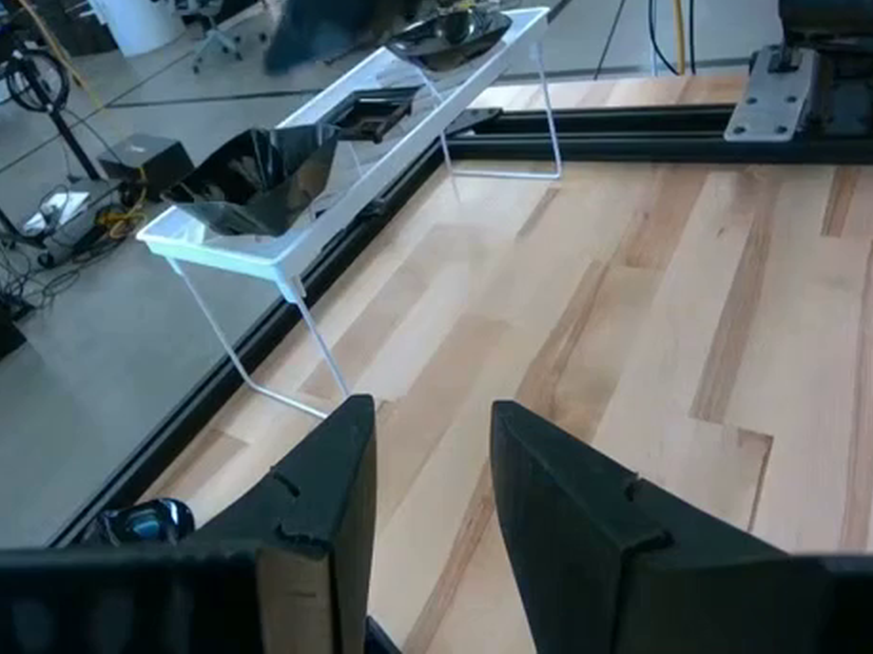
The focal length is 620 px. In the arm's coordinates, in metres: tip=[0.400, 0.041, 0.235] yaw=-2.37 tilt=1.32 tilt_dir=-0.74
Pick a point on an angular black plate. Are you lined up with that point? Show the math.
Angular black plate: pixel (373, 109)
Spot straight below the gripper: below the picture
Offset right in the picture ≈ -0.028 m
Offset up in the picture ≈ 0.373 m
Picture right, in the arm's axes = (cos(yaw), sin(yaw)) = (cos(-2.37), sin(-2.37)) = (-0.717, -0.697)
Picture up, in the arm's axes = (-sin(yaw), cos(yaw)) = (0.697, -0.717)
Move = offset right × picture right + offset up × picture up = -0.028 × (-0.717, -0.697) + 0.373 × (0.697, -0.717) = (0.280, -0.248) m
New position = tip + move = (0.400, 0.041) + (0.280, -0.248) = (0.680, -0.207) m
Length of the move = √(0.280² + (-0.248)²) = 0.374 m
Lined up (within 0.02 m)? 0.374 ≥ 0.02, so no
